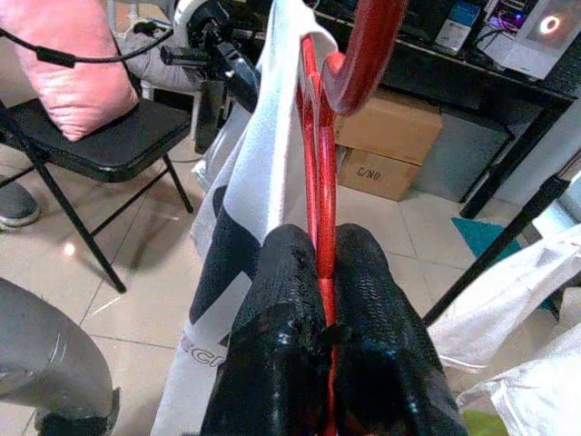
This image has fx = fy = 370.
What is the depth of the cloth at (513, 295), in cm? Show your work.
Physical span ≈ 8.2 cm
Edges: (488, 270), (530, 312)
Apparent span = √((530 - 488)² + (312 - 270)²) = 59 px
Depth = focal length × physical span / apparent span = 370 × 8.2 / 59 = 51.4 cm
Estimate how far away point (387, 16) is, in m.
0.050
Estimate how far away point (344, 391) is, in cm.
6.3
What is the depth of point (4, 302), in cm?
32.2
